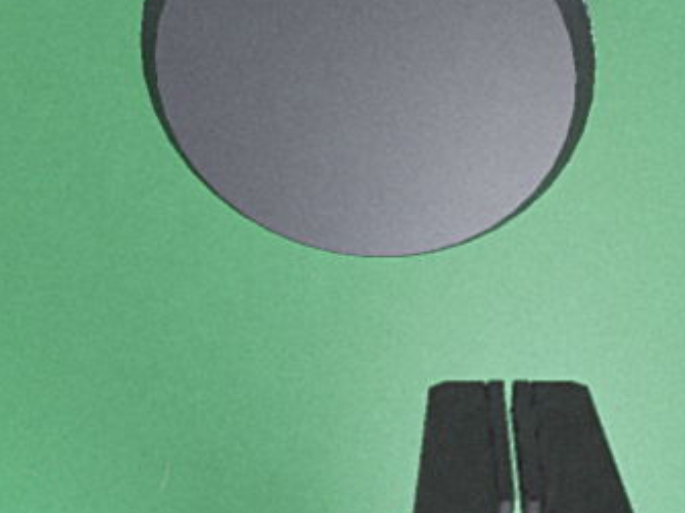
The extra depth of point (405, 372) over point (471, 191) is 0.09 meters.
In camera coordinates, the can at (371, 35) has a depth of 0.15 meters.
The distance separating point (405, 372) and the can at (371, 35) is roughly 0.13 meters.
The estimated depth of point (409, 467) from the camera is 0.29 meters.
Going straight from point (270, 129) to point (471, 191) covers 0.04 meters.
